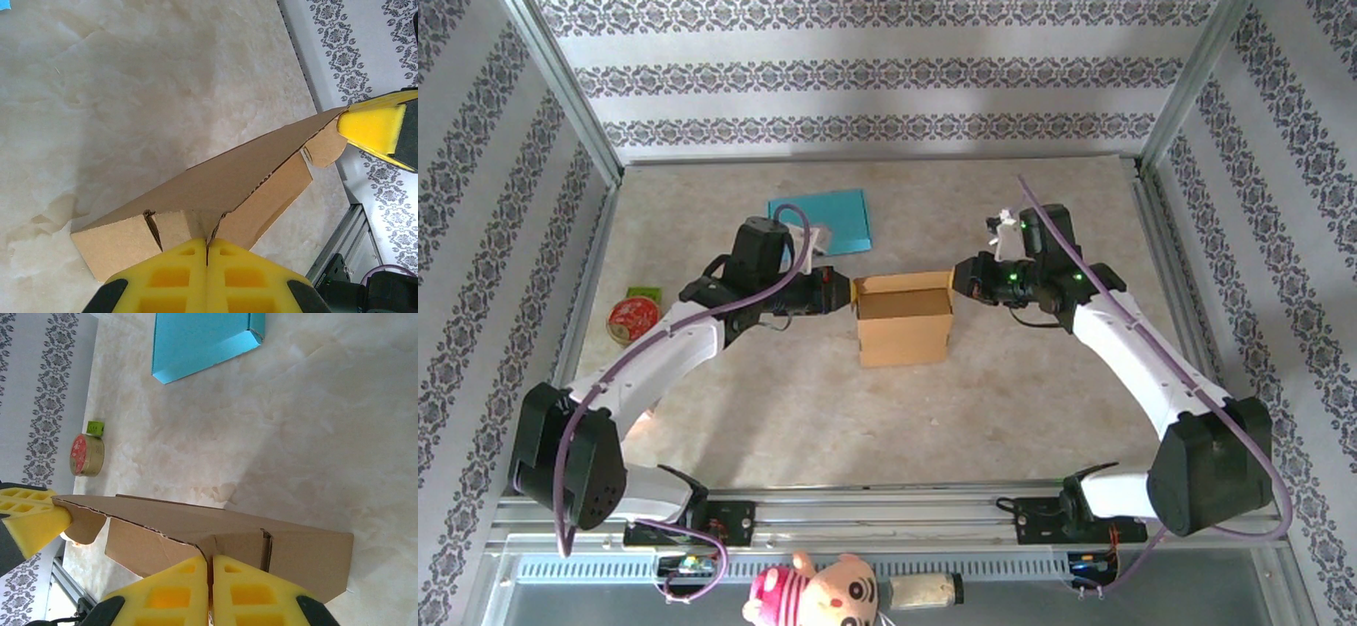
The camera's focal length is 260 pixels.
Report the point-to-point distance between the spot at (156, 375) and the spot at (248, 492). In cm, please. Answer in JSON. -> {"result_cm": 25.6}
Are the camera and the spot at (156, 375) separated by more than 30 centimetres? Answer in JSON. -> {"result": true}
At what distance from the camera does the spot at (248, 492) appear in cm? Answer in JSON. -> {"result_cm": 30.8}
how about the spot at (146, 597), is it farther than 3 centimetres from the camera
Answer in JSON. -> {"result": true}
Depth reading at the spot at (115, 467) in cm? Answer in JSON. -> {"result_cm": 53.5}
